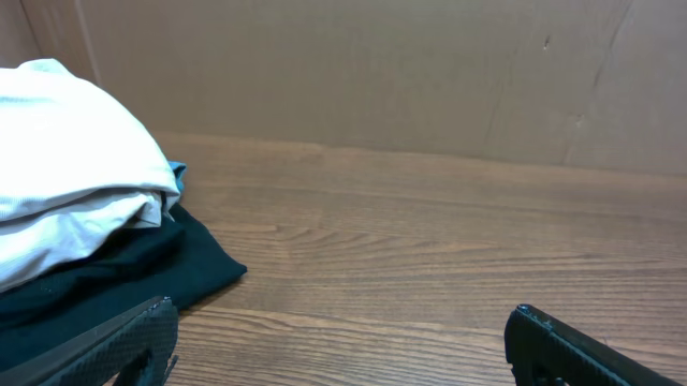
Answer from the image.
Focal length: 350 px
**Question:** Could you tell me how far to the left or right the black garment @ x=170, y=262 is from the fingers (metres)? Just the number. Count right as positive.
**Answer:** -0.147

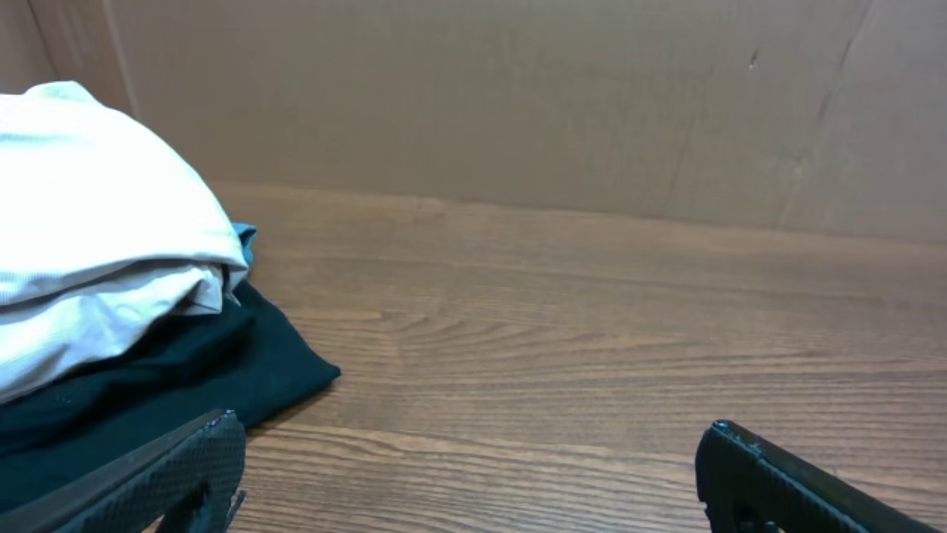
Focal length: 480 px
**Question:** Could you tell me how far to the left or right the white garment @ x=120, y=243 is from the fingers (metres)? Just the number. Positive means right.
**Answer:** -0.179

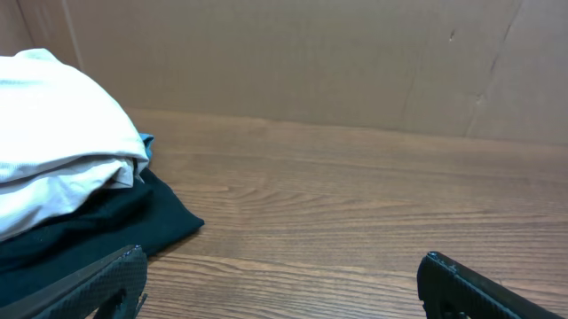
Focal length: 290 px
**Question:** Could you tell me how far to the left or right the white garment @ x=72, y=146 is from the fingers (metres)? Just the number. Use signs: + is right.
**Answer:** -0.179

